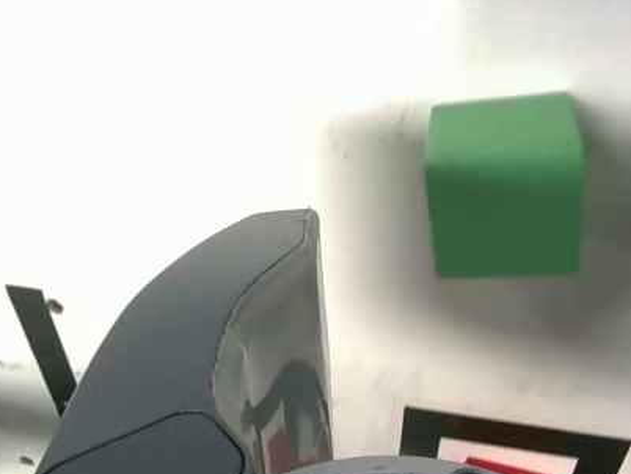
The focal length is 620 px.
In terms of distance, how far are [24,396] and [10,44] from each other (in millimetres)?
203

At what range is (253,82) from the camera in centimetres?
20.5

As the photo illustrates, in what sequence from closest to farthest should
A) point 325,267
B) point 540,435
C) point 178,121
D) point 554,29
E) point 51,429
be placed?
point 554,29 → point 178,121 → point 325,267 → point 540,435 → point 51,429

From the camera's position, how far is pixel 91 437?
73 mm

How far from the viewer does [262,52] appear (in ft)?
0.654

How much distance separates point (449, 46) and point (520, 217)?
0.186ft

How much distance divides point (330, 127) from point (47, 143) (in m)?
0.112

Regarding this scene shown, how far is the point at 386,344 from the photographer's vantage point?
25.6 centimetres

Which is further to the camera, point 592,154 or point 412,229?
point 412,229

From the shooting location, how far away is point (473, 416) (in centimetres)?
26.9

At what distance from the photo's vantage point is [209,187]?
0.232 meters

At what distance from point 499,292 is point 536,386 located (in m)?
0.051

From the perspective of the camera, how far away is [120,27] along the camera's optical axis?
0.672 feet

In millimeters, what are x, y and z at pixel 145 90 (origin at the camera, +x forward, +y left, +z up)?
(216, 59, 51)

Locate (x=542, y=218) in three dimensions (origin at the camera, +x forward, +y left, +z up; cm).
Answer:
(16.6, -6.1, 0.5)

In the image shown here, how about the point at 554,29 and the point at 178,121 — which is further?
the point at 178,121

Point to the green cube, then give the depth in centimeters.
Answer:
(504,184), 16.4 centimeters

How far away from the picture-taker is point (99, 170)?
23.8cm

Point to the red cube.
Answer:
[512,471]
